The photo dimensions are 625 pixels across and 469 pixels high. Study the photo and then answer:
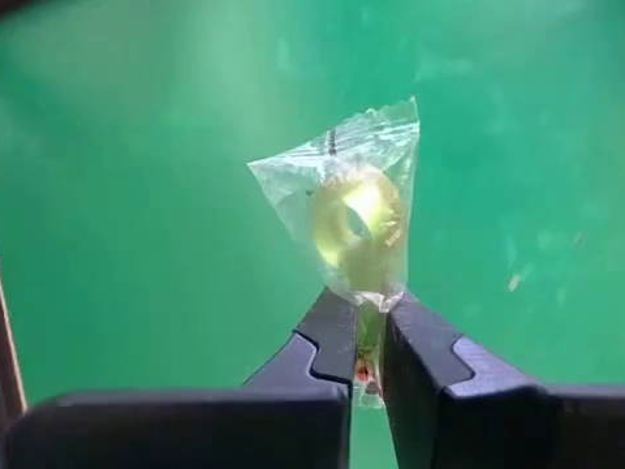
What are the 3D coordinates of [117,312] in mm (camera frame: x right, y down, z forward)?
(-121, 48, 269)

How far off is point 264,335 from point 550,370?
160mm

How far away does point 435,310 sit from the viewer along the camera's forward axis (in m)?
0.24

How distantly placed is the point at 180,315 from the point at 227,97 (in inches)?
5.88

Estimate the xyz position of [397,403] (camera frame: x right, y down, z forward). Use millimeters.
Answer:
(17, 33, 81)

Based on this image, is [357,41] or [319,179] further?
[357,41]

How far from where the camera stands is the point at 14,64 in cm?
33.3

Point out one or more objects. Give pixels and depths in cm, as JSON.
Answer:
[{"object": "candy", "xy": [358, 222], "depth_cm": 9.2}]

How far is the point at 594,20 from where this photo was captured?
266 millimetres

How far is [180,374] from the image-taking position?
0.25 metres

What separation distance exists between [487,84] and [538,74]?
33 millimetres

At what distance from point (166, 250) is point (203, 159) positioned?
0.07 meters

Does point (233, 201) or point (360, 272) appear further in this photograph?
point (233, 201)

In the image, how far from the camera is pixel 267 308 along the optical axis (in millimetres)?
255

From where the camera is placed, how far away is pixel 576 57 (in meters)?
0.26

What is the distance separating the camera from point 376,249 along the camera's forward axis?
9.2 centimetres

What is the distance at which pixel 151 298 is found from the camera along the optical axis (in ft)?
0.88

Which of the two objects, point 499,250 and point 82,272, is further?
point 82,272
